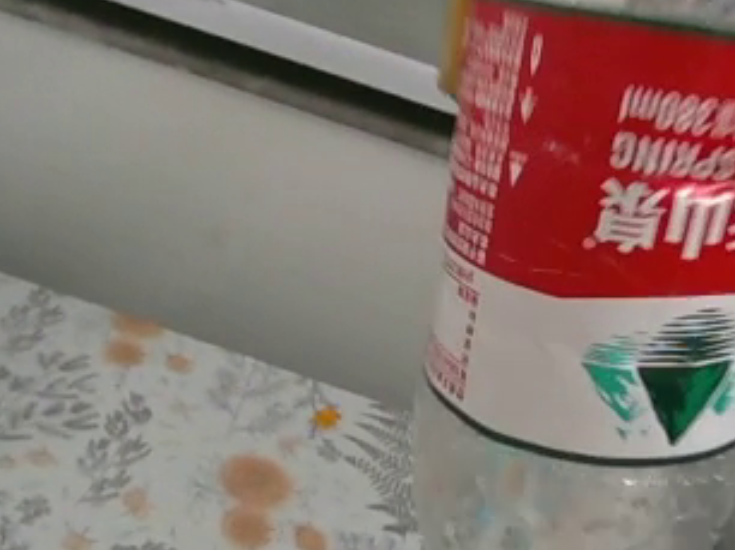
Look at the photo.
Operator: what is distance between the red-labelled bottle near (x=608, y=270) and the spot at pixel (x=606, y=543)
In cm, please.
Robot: 4.9
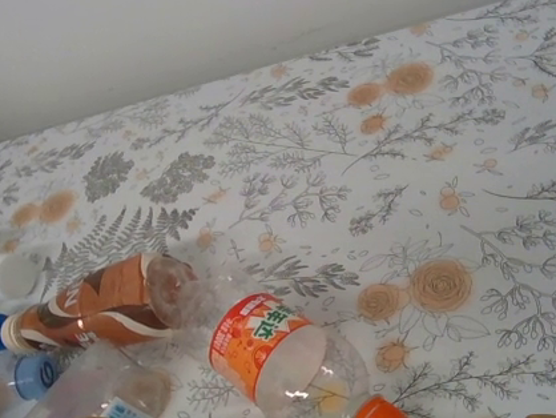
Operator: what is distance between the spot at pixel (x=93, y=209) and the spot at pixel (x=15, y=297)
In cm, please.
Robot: 10.5
